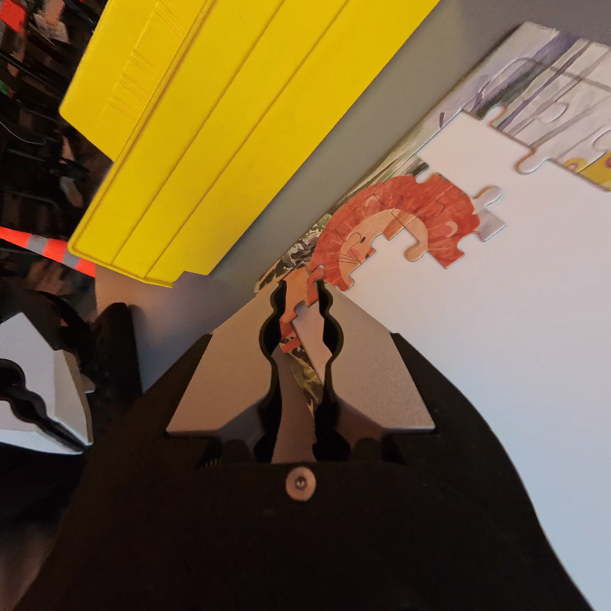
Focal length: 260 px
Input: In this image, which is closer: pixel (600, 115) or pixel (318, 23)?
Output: pixel (600, 115)
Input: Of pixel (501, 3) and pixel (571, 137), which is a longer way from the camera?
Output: pixel (501, 3)
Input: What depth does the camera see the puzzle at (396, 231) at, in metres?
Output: 0.148 m
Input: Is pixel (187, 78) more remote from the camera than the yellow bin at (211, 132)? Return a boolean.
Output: false
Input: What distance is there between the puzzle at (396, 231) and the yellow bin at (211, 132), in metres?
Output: 0.122 m
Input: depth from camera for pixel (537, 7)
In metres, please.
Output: 0.129 m
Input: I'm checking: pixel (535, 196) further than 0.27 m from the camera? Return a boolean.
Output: false
